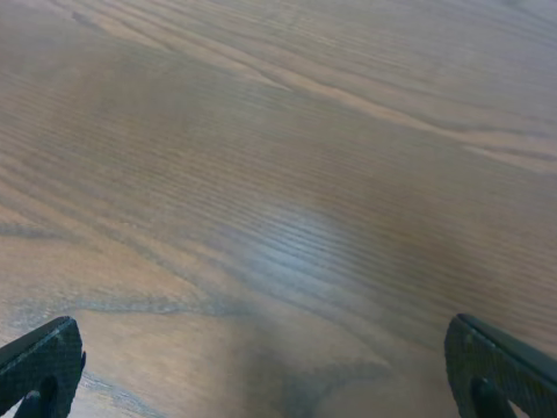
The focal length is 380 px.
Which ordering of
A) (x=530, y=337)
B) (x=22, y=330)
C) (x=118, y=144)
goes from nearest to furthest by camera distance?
(x=22, y=330)
(x=530, y=337)
(x=118, y=144)

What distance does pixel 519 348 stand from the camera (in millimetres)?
78

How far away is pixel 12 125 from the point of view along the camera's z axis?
0.243m

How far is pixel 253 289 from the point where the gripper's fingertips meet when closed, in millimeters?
113

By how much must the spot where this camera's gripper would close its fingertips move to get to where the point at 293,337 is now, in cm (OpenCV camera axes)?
(1.3, 3.2, 10.2)

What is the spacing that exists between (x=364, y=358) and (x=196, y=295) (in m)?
0.093

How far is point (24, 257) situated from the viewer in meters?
0.197

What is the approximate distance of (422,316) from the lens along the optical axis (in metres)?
0.213

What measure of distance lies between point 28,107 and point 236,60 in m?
0.160

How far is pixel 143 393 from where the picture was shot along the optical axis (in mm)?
172

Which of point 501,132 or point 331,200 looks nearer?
point 331,200

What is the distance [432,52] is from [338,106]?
0.130 metres

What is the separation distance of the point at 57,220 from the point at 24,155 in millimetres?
58

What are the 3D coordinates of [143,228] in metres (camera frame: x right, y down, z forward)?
(-0.079, 0.011, 0.217)

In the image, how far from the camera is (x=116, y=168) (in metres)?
0.237

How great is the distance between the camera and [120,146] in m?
0.246

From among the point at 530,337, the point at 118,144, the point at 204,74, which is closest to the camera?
the point at 530,337

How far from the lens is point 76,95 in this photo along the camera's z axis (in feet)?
0.872

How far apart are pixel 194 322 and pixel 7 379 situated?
5.14 inches

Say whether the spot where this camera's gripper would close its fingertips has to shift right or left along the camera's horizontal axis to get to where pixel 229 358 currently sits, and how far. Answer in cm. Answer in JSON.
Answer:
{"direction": "left", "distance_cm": 1.9}

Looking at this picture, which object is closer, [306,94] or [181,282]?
[181,282]

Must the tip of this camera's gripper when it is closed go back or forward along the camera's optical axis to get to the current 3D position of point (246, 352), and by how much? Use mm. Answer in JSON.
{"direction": "forward", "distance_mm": 94}

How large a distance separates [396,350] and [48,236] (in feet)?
0.659

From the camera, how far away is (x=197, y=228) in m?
0.222

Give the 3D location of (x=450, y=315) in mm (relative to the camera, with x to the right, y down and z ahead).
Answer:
(97, 60, 216)

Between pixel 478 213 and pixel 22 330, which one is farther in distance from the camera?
pixel 478 213

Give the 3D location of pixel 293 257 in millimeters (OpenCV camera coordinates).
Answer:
(8, 28, 222)
